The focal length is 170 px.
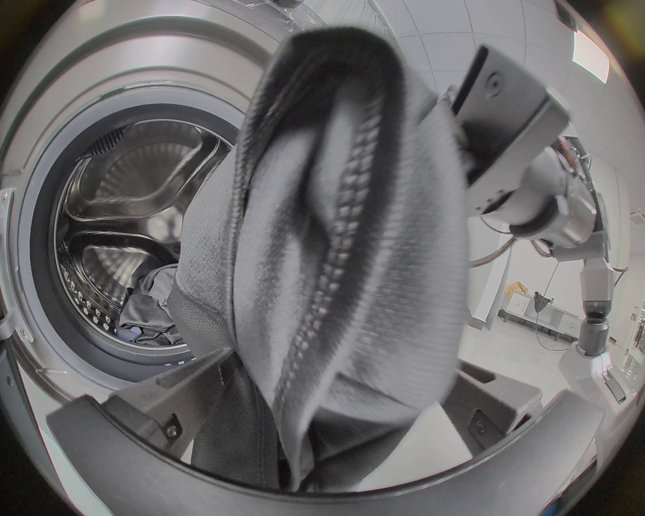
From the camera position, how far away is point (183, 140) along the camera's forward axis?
279 mm

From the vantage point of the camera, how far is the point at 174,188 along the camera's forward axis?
0.942 feet

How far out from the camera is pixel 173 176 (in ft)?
0.916

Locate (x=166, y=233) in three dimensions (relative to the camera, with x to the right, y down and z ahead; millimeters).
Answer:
(-340, -53, 301)

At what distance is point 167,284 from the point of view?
0.794ft

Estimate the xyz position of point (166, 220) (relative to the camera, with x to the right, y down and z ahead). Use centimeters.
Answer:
(-33.4, -8.1, 29.4)

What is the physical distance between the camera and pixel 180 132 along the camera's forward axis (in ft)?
0.877

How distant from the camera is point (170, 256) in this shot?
1.044 ft

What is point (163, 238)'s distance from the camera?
299 millimetres

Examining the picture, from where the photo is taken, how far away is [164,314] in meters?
0.206

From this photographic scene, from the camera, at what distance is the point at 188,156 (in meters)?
0.295

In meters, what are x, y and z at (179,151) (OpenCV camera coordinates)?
(-0.313, -0.234, 0.277)
